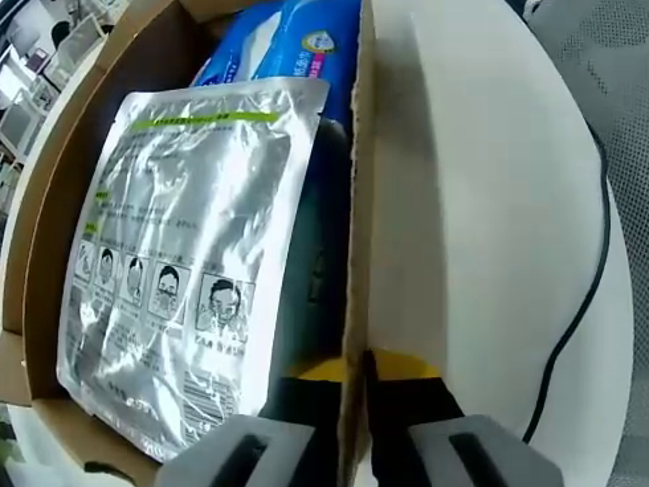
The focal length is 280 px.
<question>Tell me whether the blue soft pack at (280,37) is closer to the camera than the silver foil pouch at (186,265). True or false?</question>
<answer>false</answer>
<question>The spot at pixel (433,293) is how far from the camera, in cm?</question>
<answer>12.0 cm</answer>
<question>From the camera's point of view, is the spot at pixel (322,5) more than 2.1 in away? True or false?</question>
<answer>true</answer>
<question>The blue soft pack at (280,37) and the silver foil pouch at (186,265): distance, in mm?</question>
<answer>130 mm</answer>
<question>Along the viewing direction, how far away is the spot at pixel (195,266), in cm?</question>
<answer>8.6 cm</answer>
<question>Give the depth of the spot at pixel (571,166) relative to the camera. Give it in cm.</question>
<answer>11.4 cm</answer>
